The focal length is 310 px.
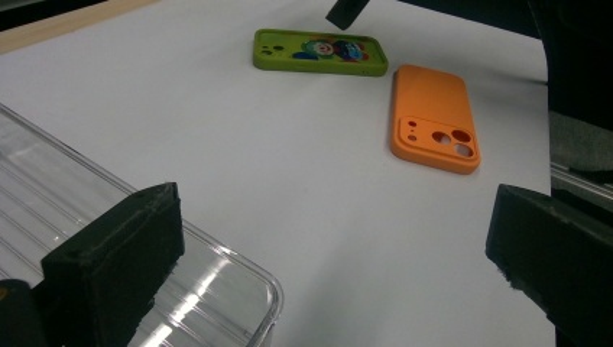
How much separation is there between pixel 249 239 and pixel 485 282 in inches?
5.91

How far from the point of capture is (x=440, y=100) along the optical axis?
30.8cm

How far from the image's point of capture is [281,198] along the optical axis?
0.725 feet

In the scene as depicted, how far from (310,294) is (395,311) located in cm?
4.9

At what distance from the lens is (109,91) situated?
0.280 metres

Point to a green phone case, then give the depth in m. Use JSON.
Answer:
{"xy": [320, 52], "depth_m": 0.349}

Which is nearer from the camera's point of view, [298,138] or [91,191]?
[91,191]

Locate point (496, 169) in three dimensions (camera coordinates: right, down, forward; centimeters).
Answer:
(16.5, -0.3, 26.9)

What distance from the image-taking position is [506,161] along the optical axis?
0.913ft

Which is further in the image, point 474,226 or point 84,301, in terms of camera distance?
point 474,226

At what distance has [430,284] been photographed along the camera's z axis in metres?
0.190

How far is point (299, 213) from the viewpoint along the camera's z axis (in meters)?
0.214

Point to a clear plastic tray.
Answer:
[87, 217]

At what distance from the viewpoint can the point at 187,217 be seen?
0.202 m

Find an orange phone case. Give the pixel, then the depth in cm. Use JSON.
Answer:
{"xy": [434, 117], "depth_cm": 28.6}

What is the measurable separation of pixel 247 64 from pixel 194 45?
0.230 ft

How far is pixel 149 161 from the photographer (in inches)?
9.09

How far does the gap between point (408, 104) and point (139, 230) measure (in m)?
0.278

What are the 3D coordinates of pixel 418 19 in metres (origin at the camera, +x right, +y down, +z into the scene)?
(0.178, -0.241, 0.489)

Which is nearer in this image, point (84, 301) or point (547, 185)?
point (84, 301)
